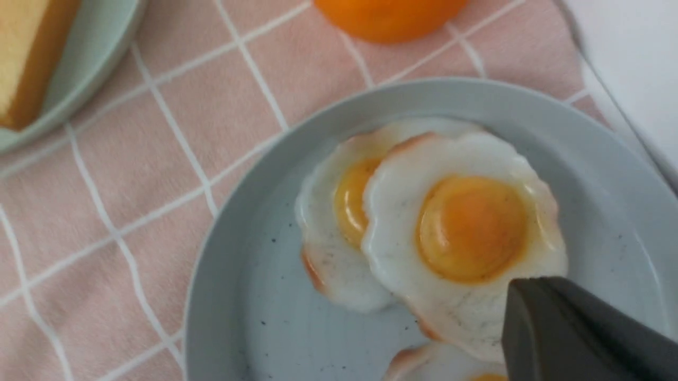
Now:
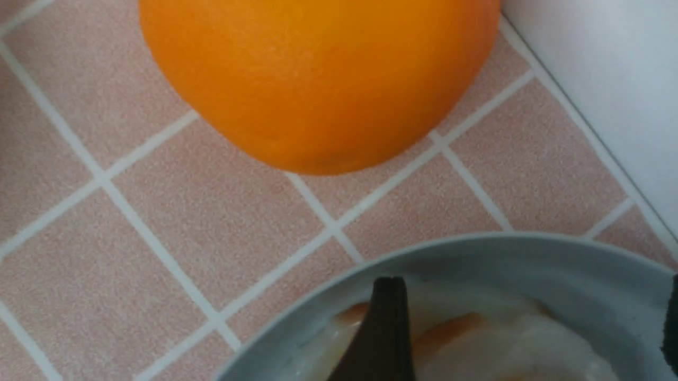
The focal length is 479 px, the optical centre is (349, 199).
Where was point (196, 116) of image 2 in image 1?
[301, 10]
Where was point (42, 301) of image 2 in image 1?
[191, 109]
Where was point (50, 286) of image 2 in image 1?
[197, 101]
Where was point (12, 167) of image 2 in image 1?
[187, 28]
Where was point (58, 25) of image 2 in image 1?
out of view
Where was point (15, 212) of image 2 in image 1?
[184, 55]
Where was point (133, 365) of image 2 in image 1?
[238, 157]
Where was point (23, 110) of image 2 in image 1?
out of view
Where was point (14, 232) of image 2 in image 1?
[181, 66]
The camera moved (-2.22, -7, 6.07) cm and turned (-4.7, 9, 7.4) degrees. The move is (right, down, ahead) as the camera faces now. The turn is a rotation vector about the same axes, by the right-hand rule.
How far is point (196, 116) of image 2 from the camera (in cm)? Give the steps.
Match in image 1: (301, 10)
Lens distortion: small
With the camera's turn undone = (301, 10) rotated by (4.7, -9, -7.4) degrees = (191, -31)
Disparity in y = -31 − 116 = -147 px
Pixels from centre = -31 − 199 = -230 px
Depth = (focal length × move down − pixels from centre × move ahead) ÷ disparity = (479 × (-7) − (-230) × 6.07) ÷ (-147) = (-3353 − (-1396.1)) ÷ (-147) = -1956.9 ÷ (-147) = 13.3 cm
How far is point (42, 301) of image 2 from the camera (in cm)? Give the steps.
Match in image 1: (191, 109)
Lens distortion: small
With the camera's turn undone = (191, 109) rotated by (4.7, -9, -7.4) degrees = (84, 88)
Disparity in y = 88 − 301 = -213 px
Pixels from centre = 88 − 199 = -111 px
Depth = (focal length × move down − pixels from centre × move ahead) ÷ disparity = (479 × (-7) − (-111) × 6.07) ÷ (-213) = (-3353 − (-673.77)) ÷ (-213) = -2679.23 ÷ (-213) = 12.6 cm
